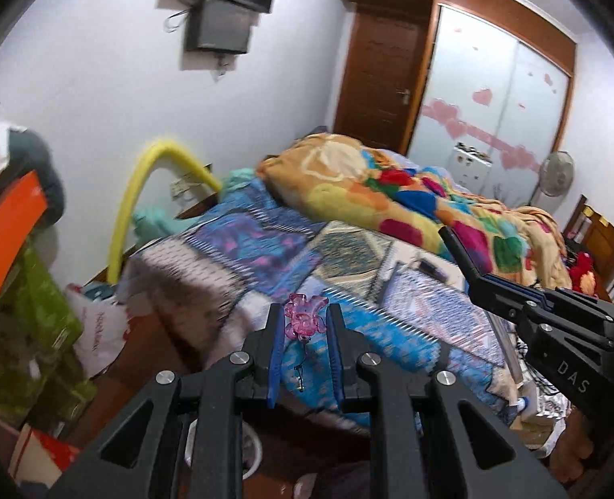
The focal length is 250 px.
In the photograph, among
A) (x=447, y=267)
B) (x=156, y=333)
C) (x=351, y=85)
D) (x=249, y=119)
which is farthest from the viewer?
(x=351, y=85)

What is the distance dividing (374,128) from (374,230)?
8.063 ft

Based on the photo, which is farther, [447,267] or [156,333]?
[156,333]

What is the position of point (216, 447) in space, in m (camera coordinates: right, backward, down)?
(-0.022, -0.042, 0.048)

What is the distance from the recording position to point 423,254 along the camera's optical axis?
602mm

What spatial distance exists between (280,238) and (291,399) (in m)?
0.341

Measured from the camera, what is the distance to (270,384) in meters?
0.071

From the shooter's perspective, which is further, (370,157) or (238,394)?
(370,157)

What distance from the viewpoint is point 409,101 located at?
2257 mm

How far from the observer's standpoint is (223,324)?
1.236 feet

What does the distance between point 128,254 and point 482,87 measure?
2.872 metres

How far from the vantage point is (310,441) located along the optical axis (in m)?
0.591

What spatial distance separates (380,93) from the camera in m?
2.356

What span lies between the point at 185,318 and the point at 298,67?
2.113m

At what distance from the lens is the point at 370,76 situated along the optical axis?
2283 millimetres

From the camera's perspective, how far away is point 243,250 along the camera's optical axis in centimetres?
48.5

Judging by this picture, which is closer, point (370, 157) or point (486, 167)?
point (370, 157)

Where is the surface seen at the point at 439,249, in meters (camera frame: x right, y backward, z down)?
(0.388, -0.650, -0.001)

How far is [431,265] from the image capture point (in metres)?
0.564

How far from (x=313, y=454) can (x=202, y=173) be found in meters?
1.354

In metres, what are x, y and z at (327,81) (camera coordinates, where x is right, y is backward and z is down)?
(0.229, -2.320, -1.900)

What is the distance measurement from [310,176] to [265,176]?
0.503 feet

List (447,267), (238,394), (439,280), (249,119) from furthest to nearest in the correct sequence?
1. (249,119)
2. (447,267)
3. (439,280)
4. (238,394)
